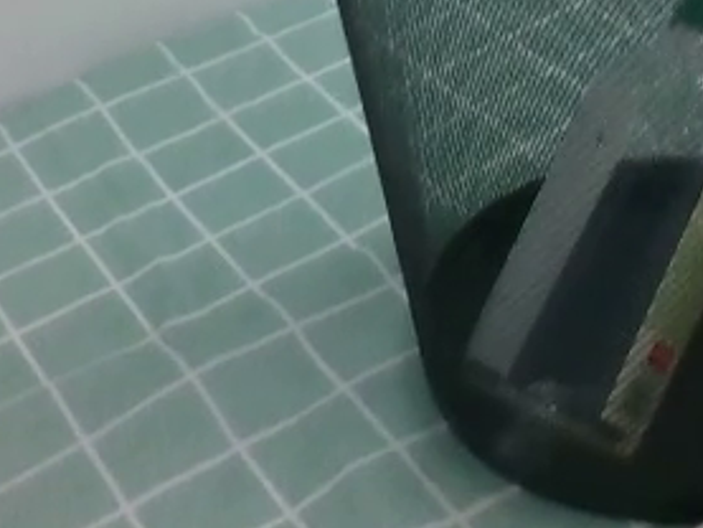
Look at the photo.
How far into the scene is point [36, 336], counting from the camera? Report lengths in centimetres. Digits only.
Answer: 63.2
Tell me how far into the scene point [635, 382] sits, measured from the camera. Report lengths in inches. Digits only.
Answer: 19.3
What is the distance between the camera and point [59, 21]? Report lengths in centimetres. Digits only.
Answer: 78.0
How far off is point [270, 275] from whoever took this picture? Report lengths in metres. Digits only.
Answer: 0.638
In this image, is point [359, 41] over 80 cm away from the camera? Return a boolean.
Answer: false
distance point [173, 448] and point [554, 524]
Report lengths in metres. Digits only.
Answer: 0.145
